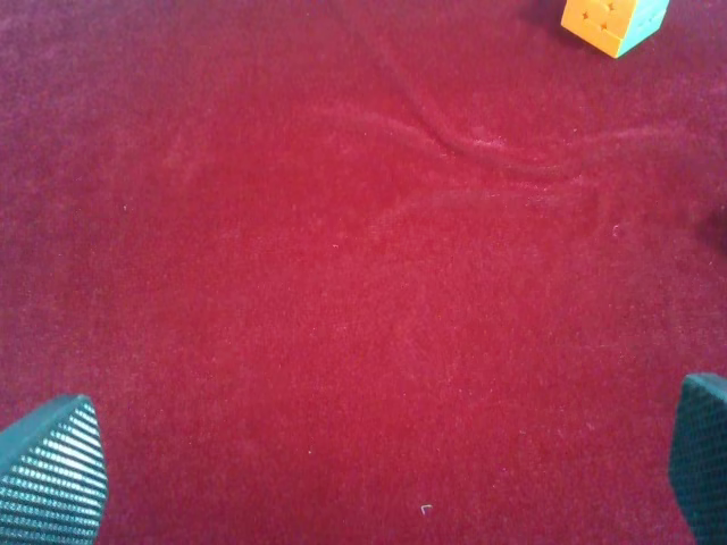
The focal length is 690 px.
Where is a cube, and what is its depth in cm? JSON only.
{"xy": [613, 22], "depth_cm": 54.2}
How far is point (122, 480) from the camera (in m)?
0.360
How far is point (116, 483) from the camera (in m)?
0.359
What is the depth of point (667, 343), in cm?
41.0
